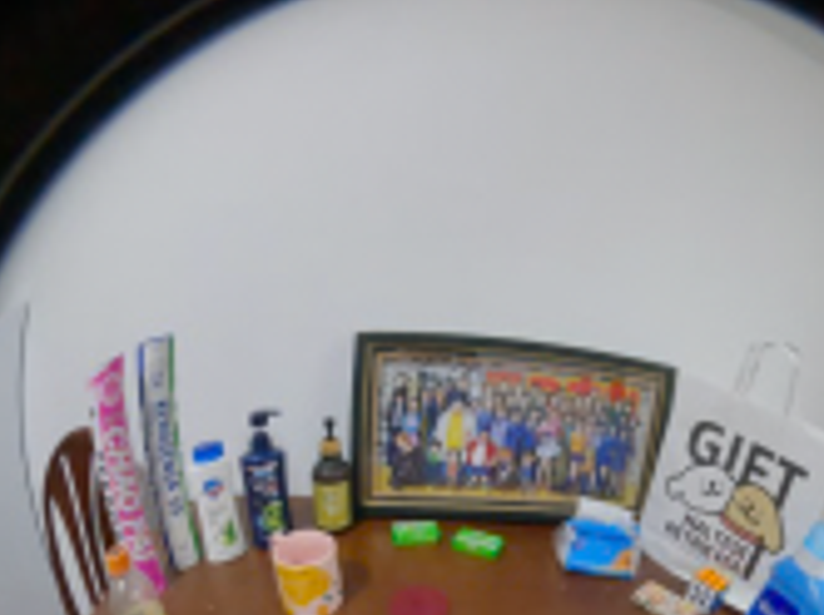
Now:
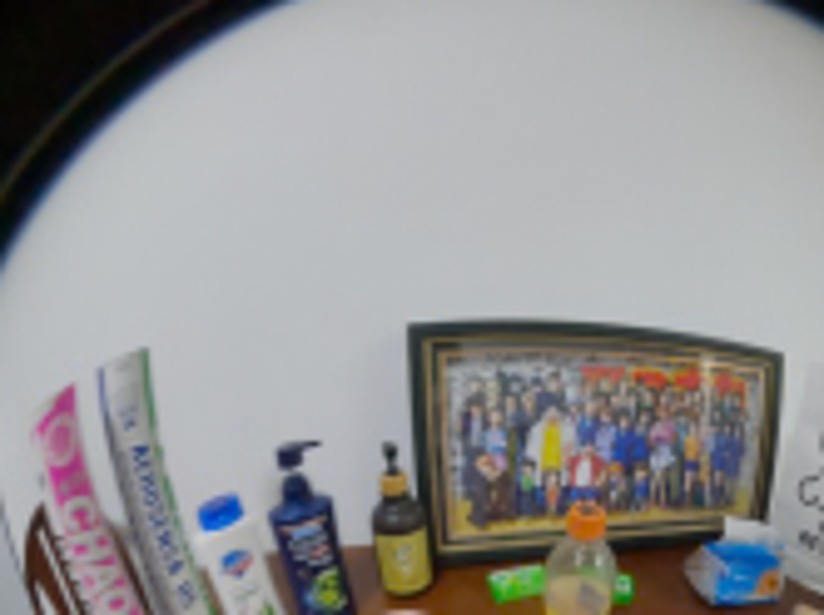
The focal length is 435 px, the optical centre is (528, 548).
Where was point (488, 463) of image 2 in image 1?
[404, 440]
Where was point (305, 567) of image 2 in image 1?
[259, 497]
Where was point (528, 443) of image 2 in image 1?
[437, 427]
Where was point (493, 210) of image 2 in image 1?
[434, 243]
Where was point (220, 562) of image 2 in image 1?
[203, 486]
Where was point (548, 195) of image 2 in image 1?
[479, 231]
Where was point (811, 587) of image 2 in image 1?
[673, 572]
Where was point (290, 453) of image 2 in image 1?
[259, 418]
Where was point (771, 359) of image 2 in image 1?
[665, 373]
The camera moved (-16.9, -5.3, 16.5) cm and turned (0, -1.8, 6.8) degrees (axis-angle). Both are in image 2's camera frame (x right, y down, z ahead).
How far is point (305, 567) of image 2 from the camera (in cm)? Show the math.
Same point in image 1: (259, 497)
Lens distortion: too large to triangulate
Depth by eye ≈ 45.8 cm
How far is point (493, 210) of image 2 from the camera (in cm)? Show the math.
Same point in image 1: (434, 243)
Lens distortion: too large to triangulate
Depth by eye ≈ 48.1 cm
